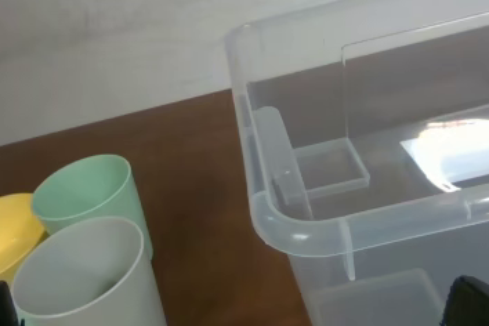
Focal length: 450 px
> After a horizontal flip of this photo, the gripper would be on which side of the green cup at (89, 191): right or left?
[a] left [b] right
a
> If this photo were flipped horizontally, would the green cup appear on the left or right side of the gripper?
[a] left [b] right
b
